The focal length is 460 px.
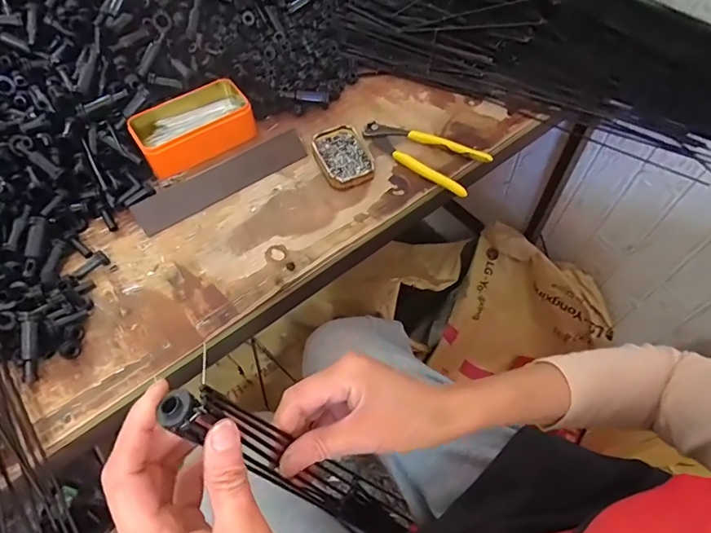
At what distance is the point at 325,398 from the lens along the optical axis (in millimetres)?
303

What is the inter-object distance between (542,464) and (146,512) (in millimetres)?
461

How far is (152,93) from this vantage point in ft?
1.865

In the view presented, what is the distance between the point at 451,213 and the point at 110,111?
825 mm

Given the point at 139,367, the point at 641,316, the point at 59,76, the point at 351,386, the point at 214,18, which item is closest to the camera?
the point at 351,386

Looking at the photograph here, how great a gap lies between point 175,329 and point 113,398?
83 mm

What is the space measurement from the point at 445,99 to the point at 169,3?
1.306 feet

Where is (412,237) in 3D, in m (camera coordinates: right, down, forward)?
(0.164, -0.084, 1.325)

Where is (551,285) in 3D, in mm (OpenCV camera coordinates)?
(422, 41, 986)

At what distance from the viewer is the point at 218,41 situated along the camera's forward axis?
0.641 meters

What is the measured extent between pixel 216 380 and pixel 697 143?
3.474 feet

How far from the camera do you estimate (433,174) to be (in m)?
0.543

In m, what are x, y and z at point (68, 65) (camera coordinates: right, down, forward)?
(-0.370, -0.260, 0.592)

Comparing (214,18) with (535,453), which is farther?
(214,18)

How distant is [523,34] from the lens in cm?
61.2

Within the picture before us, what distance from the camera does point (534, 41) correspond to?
605mm

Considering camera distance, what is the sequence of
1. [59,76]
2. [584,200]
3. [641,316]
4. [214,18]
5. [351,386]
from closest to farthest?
[351,386], [59,76], [214,18], [584,200], [641,316]

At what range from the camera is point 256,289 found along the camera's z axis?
487 mm

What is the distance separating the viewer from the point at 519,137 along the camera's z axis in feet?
1.915

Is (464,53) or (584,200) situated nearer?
(464,53)

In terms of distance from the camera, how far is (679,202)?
2.403 feet

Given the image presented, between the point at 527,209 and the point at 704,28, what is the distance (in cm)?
51.8
